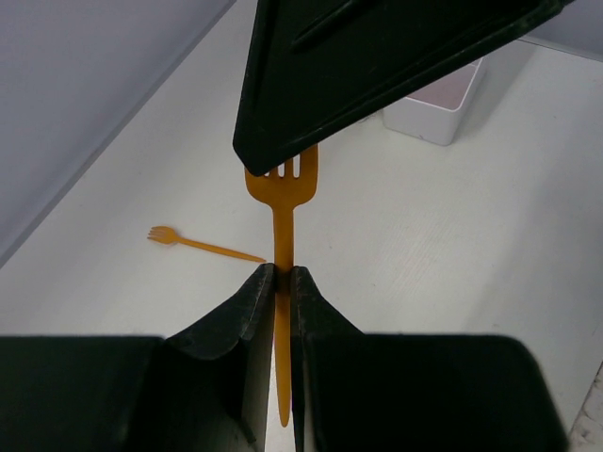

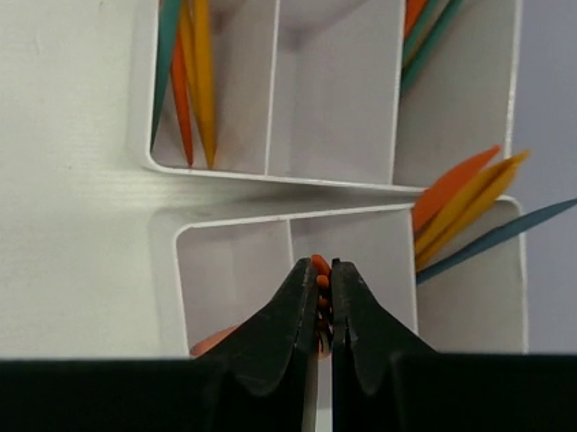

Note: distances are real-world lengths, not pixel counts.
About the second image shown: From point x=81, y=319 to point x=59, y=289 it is 2 cm.
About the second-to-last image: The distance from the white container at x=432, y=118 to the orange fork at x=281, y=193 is 37 cm.
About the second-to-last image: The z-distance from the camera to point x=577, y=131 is 44 cm.
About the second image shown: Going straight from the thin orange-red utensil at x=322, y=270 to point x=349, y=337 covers 5 cm.
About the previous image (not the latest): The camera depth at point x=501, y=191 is 43 cm.
